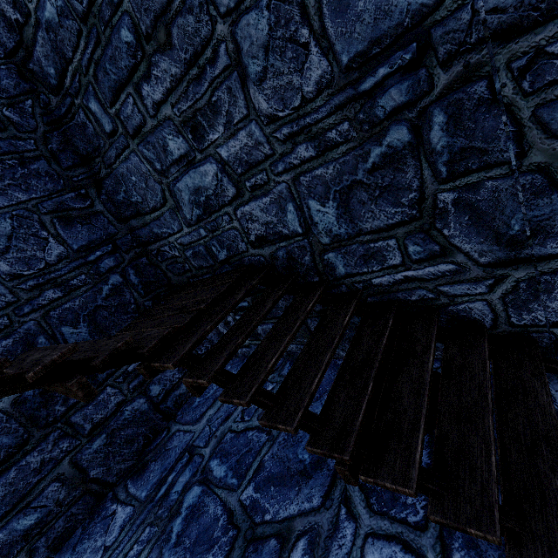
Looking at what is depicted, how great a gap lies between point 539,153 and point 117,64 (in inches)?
159

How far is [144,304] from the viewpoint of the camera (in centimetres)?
457

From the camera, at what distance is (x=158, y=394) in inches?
177

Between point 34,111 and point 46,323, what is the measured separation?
293cm

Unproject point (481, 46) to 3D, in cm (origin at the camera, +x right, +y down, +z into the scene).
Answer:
(125, -143, 172)

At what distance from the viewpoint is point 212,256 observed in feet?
13.3

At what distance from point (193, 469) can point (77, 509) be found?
159 centimetres

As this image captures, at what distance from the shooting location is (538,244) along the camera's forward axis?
2.11 meters

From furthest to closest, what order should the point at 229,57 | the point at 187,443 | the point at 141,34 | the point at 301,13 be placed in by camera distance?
the point at 187,443
the point at 141,34
the point at 229,57
the point at 301,13

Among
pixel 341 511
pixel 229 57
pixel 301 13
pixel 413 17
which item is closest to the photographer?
pixel 413 17

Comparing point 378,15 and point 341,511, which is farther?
point 341,511

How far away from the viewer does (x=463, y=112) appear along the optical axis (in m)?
1.92

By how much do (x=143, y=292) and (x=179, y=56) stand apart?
3.30m

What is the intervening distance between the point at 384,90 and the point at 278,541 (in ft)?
12.0

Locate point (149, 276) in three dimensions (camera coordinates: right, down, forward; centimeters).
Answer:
(-217, -4, 468)

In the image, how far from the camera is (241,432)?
3.57 m

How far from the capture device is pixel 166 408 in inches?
179

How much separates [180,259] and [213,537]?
3.45 metres

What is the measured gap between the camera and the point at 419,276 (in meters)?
2.70

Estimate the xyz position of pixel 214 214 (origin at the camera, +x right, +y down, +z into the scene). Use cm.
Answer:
(-84, -83, 360)

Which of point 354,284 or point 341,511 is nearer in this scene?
point 341,511

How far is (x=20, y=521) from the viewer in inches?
123
